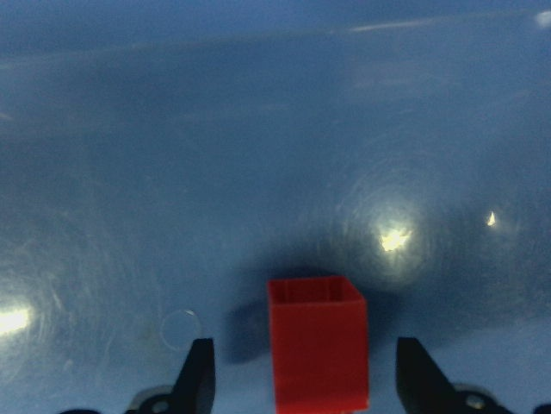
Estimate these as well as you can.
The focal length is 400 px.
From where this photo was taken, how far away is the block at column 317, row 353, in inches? The distance between the lens and the block at column 317, row 353 is 5.1 inches.
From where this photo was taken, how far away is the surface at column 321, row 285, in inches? The distance between the lens and the surface at column 321, row 285 is 5.9 inches.
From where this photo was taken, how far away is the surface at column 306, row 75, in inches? The distance between the lens and the surface at column 306, row 75 is 6.0 inches.
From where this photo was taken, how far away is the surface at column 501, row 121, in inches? The distance between the lens and the surface at column 501, row 121 is 6.2 inches.
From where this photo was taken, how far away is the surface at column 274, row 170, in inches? The distance between the lens and the surface at column 274, row 170 is 6.1 inches.
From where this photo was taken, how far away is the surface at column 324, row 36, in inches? The distance between the lens and the surface at column 324, row 36 is 5.9 inches.
